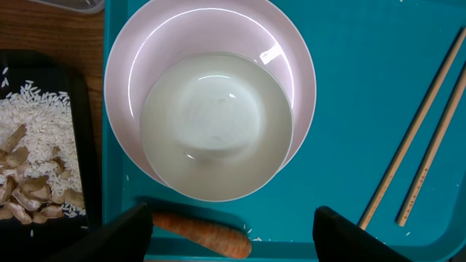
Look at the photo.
object width the bowl near (215, 121): 12.5 cm
the chopstick near (426, 105) / the bowl near (215, 121) distance: 22.8 cm
the chopstick near (426, 105) range from camera: 25.4 cm
the bowl near (215, 121) camera distance: 23.2 cm
